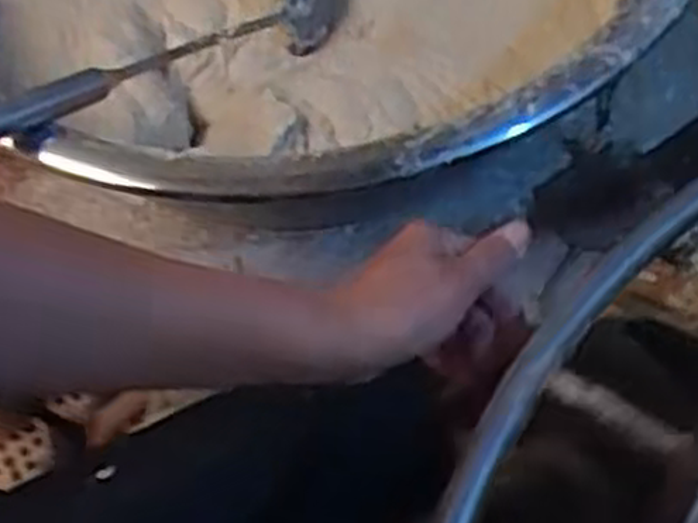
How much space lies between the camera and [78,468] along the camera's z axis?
2.149 feet

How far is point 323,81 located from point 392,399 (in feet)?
0.774

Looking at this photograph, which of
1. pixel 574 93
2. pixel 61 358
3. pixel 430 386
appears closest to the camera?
pixel 61 358

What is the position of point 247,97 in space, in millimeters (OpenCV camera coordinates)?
(-75, -121, 784)

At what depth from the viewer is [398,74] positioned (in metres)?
0.737

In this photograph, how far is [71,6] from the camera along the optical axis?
84.0 centimetres

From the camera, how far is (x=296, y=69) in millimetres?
777

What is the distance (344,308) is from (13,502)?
274mm

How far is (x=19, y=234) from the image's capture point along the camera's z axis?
46.3 cm

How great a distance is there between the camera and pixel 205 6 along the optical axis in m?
0.821

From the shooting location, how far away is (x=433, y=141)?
1.947 feet

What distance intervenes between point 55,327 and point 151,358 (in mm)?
46

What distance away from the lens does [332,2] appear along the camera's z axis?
2.594 feet

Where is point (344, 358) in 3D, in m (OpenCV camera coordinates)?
(-0.002, 0.046, 0.503)

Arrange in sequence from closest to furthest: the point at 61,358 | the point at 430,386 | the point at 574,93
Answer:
the point at 61,358, the point at 574,93, the point at 430,386

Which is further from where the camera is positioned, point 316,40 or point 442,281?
point 316,40

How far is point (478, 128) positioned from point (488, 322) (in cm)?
11.0

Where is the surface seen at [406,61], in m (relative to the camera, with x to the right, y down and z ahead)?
(0.040, -0.138, 0.735)

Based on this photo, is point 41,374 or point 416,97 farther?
point 416,97

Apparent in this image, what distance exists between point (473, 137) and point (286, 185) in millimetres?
108

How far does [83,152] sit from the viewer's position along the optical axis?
620mm

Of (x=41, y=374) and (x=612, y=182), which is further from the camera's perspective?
(x=612, y=182)

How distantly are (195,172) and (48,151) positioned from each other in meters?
0.090
